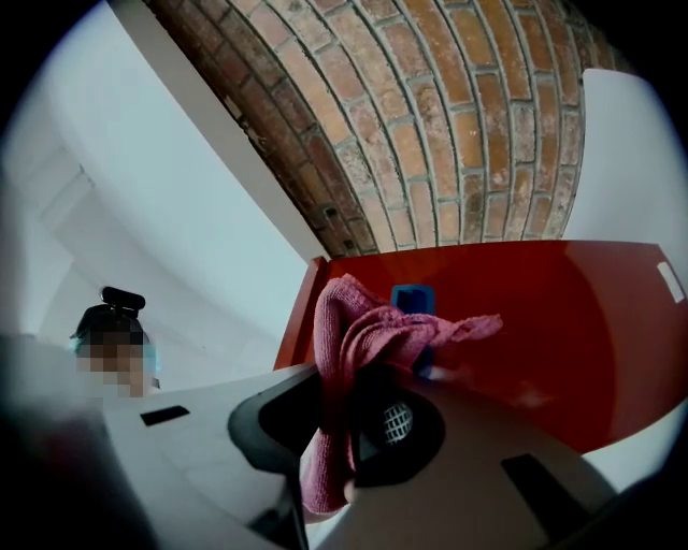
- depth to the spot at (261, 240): 38.7 centimetres
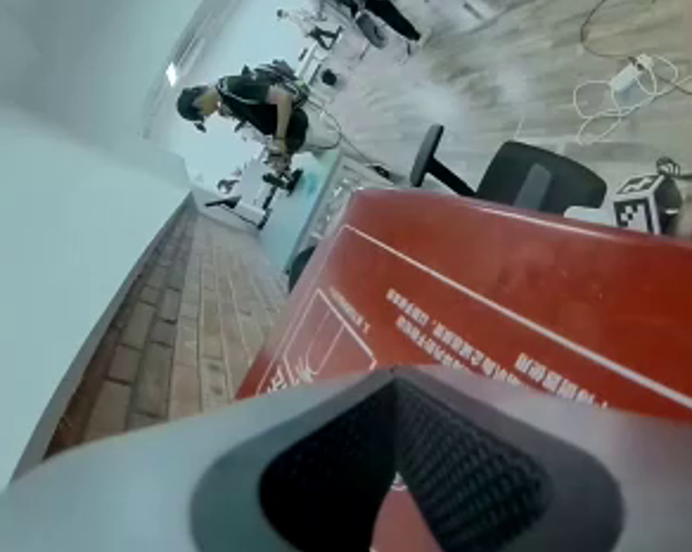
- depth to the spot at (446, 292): 12.7 centimetres
